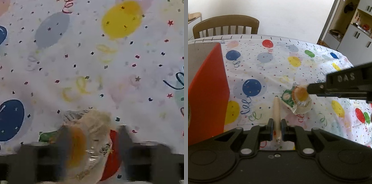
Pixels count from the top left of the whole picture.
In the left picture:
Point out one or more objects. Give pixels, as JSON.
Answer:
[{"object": "pastry", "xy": [88, 154]}]

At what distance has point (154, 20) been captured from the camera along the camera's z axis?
0.237 metres

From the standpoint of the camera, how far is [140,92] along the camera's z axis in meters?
0.207

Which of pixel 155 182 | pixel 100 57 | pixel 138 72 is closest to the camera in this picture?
pixel 155 182

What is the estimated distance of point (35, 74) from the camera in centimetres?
25.9

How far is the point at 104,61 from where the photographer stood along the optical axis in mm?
235

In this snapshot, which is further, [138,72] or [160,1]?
[160,1]

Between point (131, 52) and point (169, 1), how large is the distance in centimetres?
7.1

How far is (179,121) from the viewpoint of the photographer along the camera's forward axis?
0.602ft

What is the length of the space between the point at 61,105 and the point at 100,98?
0.120ft

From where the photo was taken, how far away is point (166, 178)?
0.073m

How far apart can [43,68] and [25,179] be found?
19.7 centimetres

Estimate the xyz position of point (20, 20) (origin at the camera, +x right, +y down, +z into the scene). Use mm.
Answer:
(-93, -92, 317)

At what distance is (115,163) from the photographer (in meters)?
0.184

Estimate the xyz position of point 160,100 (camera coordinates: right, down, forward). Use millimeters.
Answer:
(54, 7, 198)

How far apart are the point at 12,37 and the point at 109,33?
0.129 m

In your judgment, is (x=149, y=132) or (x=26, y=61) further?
(x=26, y=61)

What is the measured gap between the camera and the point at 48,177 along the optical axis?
9.1cm
